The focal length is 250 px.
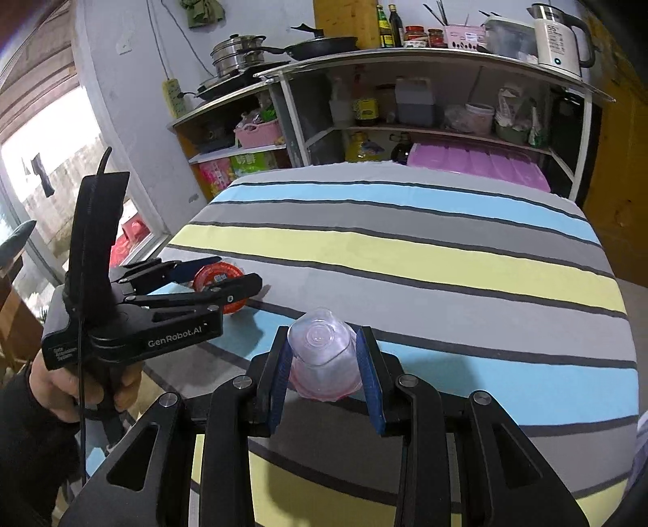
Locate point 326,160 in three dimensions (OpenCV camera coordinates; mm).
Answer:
(20, -521, 1083)

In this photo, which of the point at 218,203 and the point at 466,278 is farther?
the point at 218,203

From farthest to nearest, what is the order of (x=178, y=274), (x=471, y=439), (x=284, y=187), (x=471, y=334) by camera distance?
(x=284, y=187) → (x=178, y=274) → (x=471, y=334) → (x=471, y=439)

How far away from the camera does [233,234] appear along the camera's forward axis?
0.969 ft

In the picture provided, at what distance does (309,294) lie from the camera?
203 millimetres

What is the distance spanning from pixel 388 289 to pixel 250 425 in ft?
0.492

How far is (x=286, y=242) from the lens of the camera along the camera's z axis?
258 millimetres

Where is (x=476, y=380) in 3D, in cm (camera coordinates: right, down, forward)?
(9.7, 6.8, 12.4)

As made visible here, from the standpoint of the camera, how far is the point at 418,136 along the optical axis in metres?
0.893

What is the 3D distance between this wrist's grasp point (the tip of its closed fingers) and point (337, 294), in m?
0.072

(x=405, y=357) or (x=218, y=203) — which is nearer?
(x=405, y=357)

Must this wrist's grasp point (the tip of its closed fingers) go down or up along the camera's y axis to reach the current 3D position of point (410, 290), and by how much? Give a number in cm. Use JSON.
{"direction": "up", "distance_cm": 2.2}

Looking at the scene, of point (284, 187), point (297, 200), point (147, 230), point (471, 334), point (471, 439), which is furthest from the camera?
point (147, 230)

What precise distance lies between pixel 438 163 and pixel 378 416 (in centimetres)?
86.0

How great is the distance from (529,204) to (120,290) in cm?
41.4

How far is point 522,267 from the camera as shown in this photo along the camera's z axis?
0.550ft

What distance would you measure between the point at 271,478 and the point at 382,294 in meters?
0.152

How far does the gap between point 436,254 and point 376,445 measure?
160 mm

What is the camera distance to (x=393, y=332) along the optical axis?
0.164 metres

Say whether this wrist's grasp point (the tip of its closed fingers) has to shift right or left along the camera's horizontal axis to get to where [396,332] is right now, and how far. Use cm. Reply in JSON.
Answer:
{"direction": "right", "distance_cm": 5.0}

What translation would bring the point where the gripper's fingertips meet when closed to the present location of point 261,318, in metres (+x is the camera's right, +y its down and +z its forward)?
(-0.050, 0.001, 0.067)

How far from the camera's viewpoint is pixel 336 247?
23.4 cm

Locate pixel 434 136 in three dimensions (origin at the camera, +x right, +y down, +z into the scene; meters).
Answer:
(0.472, -0.565, 0.854)

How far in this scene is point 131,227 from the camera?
1.612 metres

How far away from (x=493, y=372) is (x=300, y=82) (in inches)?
40.79

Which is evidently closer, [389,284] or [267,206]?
[389,284]

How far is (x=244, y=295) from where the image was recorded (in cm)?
18.3
